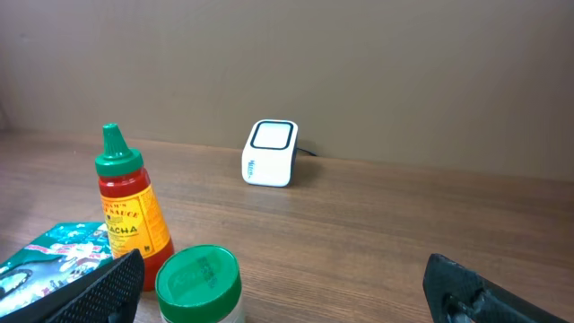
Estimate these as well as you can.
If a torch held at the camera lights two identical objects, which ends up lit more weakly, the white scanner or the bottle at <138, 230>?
the white scanner

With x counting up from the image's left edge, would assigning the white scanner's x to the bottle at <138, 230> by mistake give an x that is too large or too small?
too large

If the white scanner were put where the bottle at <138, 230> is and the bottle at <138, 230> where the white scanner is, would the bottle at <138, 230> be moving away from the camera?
yes

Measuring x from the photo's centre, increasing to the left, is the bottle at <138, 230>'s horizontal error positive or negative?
positive

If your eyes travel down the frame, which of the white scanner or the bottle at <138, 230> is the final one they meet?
the bottle

